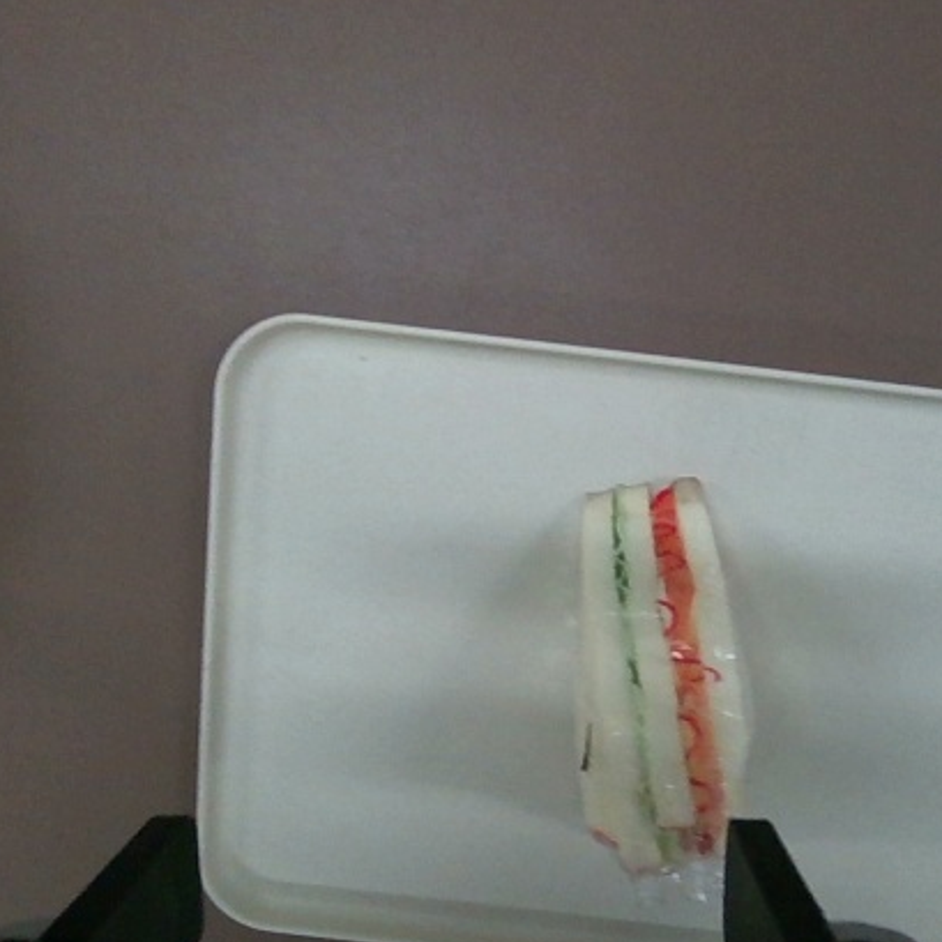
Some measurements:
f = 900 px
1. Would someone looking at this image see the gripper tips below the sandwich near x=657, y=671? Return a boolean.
True
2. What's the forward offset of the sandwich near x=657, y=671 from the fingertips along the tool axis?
About 16.0 centimeters
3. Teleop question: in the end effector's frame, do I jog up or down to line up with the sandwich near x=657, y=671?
Down
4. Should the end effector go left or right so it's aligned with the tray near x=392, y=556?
Left
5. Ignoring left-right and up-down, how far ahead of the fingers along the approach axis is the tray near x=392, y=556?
About 21.2 centimeters
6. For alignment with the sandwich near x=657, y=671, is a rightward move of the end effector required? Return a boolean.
True
